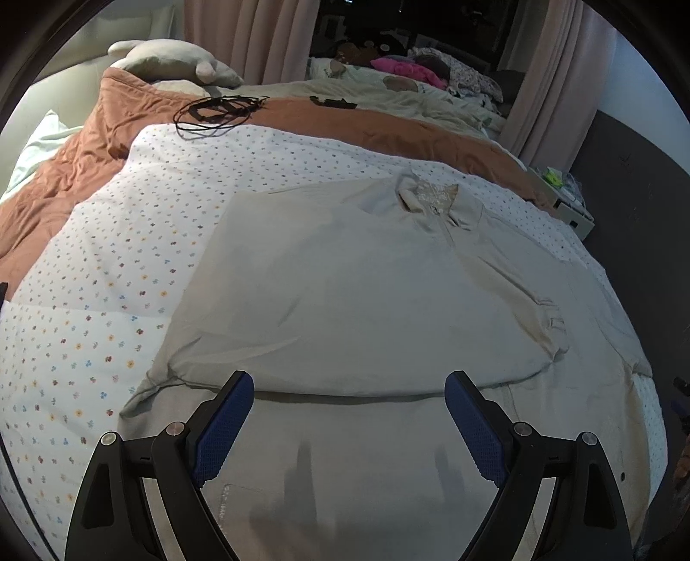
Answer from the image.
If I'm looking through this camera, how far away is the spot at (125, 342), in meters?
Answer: About 0.18 meters.
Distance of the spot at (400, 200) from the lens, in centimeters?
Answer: About 41 centimeters.
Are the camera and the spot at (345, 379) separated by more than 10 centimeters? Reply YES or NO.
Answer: YES.
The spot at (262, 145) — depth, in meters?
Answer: About 0.47 meters.
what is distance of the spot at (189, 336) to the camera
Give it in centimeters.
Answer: About 19 centimeters.
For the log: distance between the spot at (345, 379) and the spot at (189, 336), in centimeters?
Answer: About 13 centimeters.
